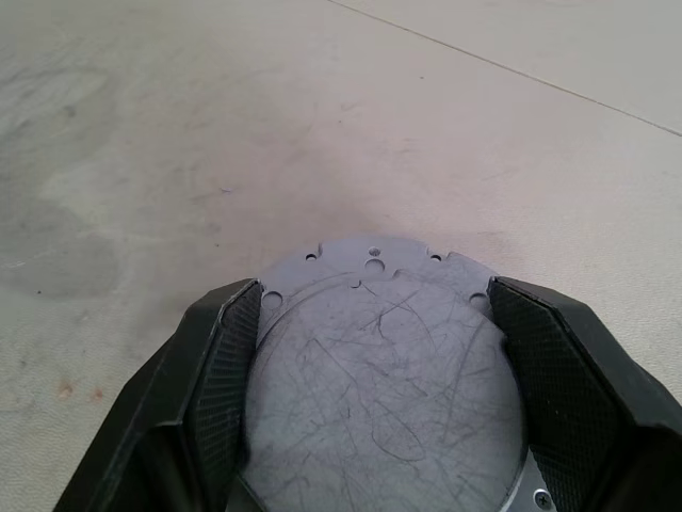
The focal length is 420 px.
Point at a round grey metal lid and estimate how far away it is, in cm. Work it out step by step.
Pixel: (385, 402)
Endpoints: (252, 374), (512, 374)
Size in pixels = 512 - 252 = 260 px
Physical size ≈ 5.1 cm
Depth = focal length · physical size / size in pixels = 420 · 5.1 / 260 = 8.2 cm
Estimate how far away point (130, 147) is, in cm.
17.4
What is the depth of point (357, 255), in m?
0.104
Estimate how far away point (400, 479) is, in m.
0.070
